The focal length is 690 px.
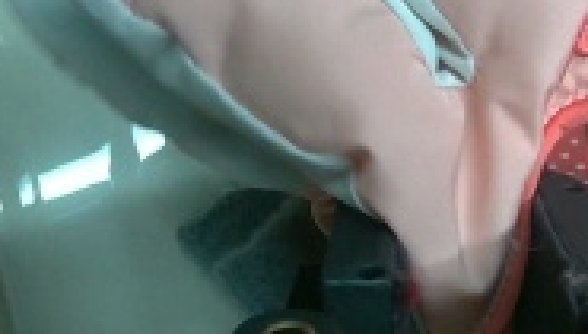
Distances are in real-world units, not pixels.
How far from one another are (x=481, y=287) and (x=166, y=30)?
4.7cm

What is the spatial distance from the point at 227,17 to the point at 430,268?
0.120 feet

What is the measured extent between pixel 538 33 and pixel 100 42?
0.165ft

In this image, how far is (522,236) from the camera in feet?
0.269

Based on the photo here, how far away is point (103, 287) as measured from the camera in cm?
16.5

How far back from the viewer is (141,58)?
8.1cm

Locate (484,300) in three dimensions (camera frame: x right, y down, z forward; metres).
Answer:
(0.024, 0.017, 0.084)

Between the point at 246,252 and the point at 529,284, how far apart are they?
97 mm

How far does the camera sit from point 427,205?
0.079 metres

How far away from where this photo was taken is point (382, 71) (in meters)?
0.076

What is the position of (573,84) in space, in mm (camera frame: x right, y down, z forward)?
(35, -11, 83)

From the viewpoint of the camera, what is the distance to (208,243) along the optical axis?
17.1cm

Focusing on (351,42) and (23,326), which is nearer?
(351,42)

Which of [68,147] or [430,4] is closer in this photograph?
[430,4]

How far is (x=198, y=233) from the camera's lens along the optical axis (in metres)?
0.172

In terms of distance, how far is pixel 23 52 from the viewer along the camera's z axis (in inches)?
7.11

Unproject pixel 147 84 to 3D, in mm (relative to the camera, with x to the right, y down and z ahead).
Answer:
(-17, -10, 85)

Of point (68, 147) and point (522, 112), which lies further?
point (68, 147)

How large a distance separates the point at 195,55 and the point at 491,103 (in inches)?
1.34

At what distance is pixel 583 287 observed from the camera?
0.218 ft

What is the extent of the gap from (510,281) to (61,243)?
4.53 inches
